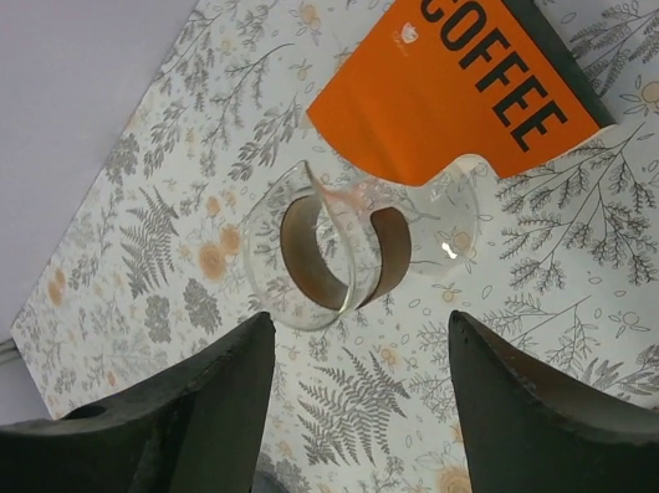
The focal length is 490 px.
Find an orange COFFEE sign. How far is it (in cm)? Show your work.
Location: (449, 78)
Edge pixels: (355, 164), (546, 21)
Size in pixels = √((546 − 355)² + (164 − 21)²) = 239 px
Real size ≈ 12.9 cm
Depth = focal length × real size ÷ size in pixels = 490 × 12.9 ÷ 239 = 26.4 cm
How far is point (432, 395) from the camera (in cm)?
37.7
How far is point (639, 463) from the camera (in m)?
0.048
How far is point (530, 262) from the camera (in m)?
0.310
